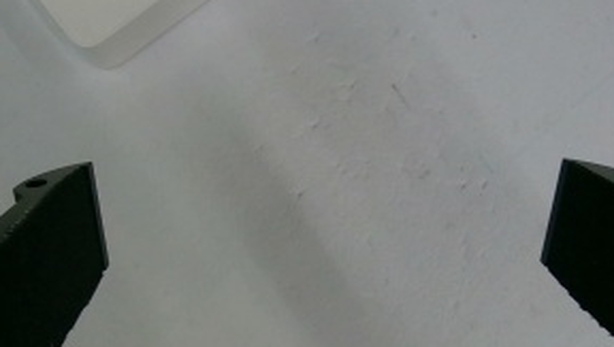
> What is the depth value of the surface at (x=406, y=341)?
8.7 inches from the camera.
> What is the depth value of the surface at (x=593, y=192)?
3.5 inches from the camera.
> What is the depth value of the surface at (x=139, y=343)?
8.0 inches from the camera.
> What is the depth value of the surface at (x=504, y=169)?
9.1 inches from the camera.
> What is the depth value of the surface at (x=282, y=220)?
8.5 inches from the camera.
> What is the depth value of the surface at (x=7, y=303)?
2.5 inches from the camera.
